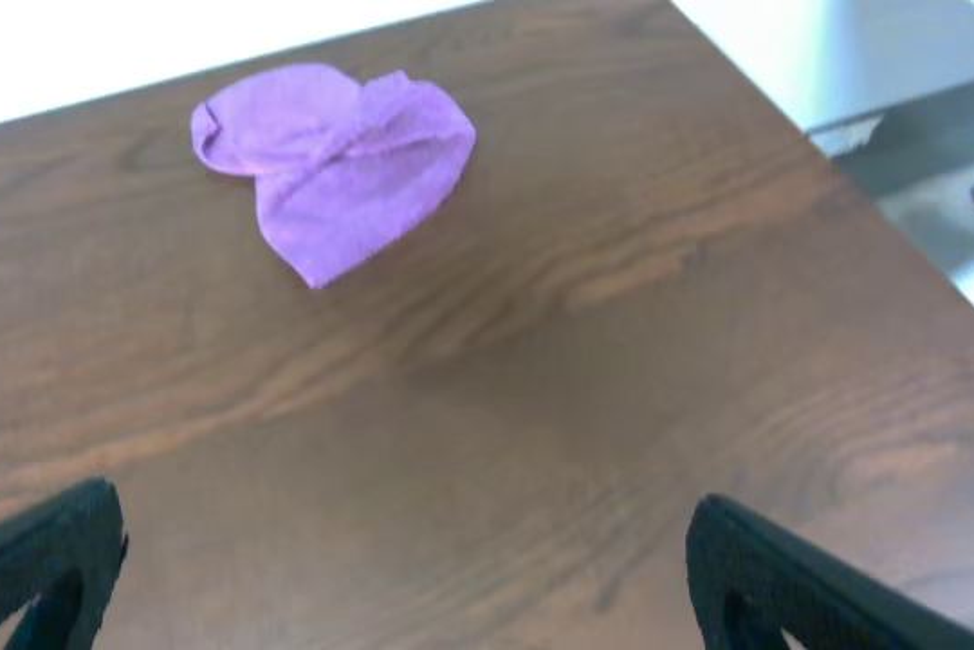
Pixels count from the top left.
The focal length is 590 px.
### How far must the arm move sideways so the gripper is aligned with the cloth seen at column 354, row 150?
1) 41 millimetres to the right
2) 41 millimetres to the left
2)

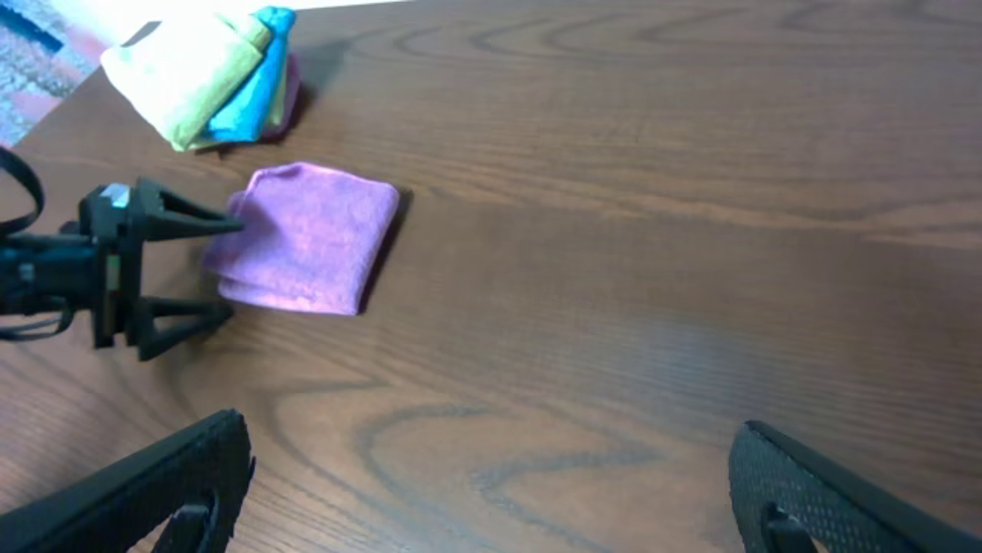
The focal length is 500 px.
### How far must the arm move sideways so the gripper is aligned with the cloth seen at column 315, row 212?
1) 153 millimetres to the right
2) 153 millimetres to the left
2)

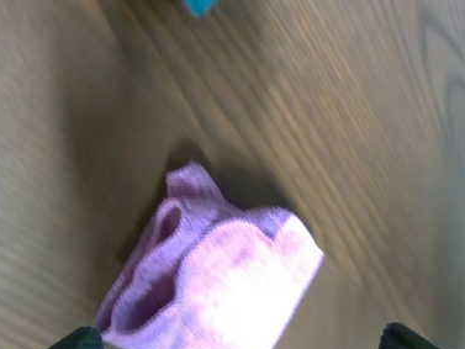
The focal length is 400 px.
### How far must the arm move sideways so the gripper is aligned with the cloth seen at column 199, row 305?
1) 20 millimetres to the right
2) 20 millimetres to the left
2)

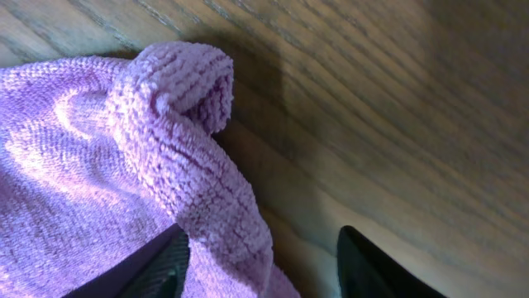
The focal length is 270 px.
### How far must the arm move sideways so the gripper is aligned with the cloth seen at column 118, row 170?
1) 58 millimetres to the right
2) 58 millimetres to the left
2)

